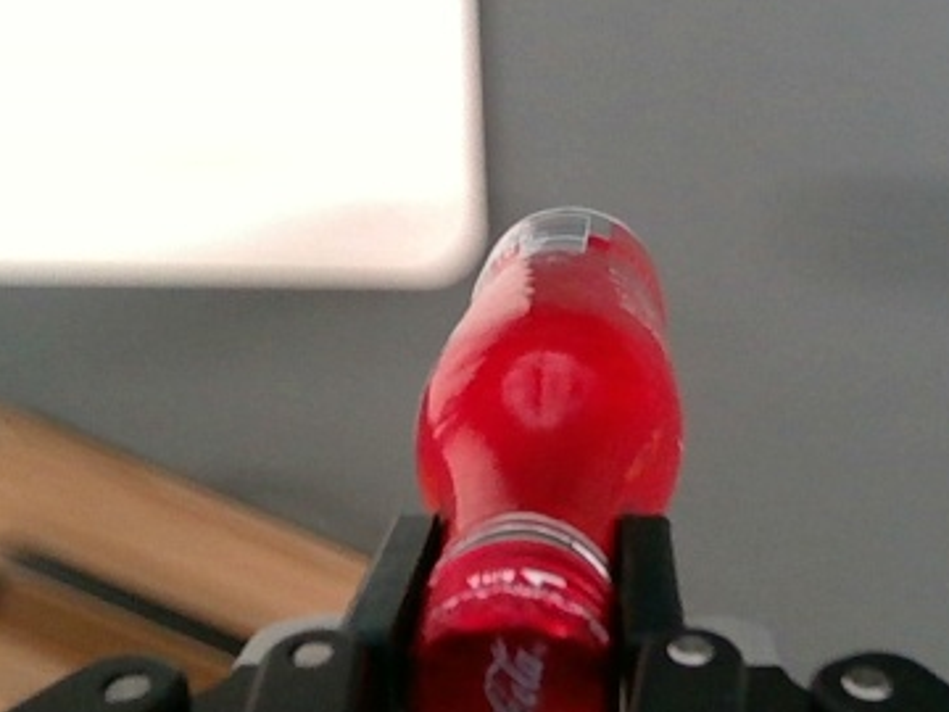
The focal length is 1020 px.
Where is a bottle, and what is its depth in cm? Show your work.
Position in the image: (552, 423)
Edge pixels: (423, 496), (668, 503)
Apparent size = √((668 − 423)² + (503 − 496)²) = 245 px
Real size ≈ 4.2 cm
Depth = focal length × real size / apparent size = 1020 × 4.2 / 245 = 17.5 cm
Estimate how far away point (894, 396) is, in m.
0.52
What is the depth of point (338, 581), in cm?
54.8
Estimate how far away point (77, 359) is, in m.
0.54
